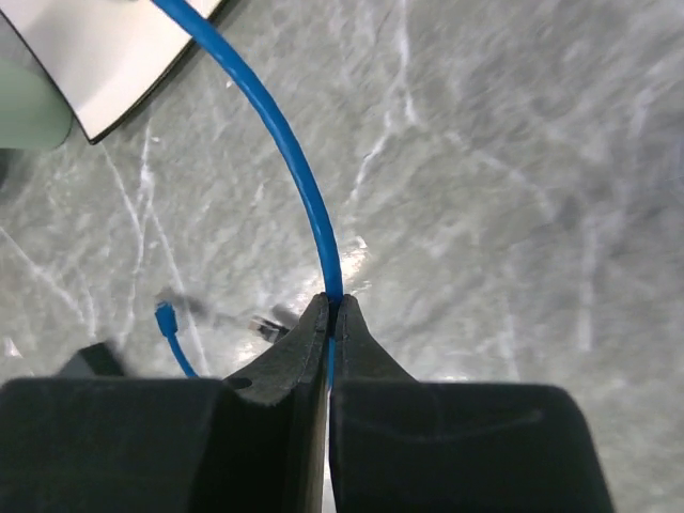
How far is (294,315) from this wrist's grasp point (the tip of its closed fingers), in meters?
0.168

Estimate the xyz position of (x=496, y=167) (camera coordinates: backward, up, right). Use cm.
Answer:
(-26.2, 5.4, 9.1)

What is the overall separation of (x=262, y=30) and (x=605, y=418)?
34.3 cm

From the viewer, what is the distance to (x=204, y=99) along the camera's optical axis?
1.039 ft

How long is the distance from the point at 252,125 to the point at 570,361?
26.7cm

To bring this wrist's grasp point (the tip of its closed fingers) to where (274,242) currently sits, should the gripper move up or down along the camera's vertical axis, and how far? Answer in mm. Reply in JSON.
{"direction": "up", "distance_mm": 27}

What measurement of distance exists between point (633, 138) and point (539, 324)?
12.1 cm

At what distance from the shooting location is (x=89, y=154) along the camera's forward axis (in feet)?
1.160

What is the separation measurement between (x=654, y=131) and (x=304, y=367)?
0.253 metres

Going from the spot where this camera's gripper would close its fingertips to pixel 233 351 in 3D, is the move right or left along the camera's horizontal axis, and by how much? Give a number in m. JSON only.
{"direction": "left", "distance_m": 0.086}

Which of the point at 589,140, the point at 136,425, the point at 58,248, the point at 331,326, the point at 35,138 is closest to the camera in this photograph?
the point at 136,425

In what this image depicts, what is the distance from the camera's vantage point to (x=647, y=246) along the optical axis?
0.241 metres

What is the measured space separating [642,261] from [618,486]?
0.140 metres

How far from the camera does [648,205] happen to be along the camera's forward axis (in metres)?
0.239

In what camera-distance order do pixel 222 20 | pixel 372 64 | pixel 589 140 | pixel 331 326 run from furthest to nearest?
pixel 222 20, pixel 372 64, pixel 589 140, pixel 331 326

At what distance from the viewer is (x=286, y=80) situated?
297 mm

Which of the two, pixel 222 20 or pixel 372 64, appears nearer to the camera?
pixel 372 64

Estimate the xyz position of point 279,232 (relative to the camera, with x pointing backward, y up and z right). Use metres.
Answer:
(-0.308, 0.016, -0.052)

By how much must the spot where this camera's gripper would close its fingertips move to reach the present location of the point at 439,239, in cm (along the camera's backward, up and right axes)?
(-12.6, 2.8, 6.4)

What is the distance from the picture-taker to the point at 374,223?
0.287m

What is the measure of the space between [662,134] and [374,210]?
0.172m

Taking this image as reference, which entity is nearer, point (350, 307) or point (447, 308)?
point (350, 307)

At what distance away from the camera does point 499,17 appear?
0.253 metres

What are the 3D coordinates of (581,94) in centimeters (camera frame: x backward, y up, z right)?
(-24.4, 9.4, 13.6)

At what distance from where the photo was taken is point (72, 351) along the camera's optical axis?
1.244 feet

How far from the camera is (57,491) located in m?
0.029
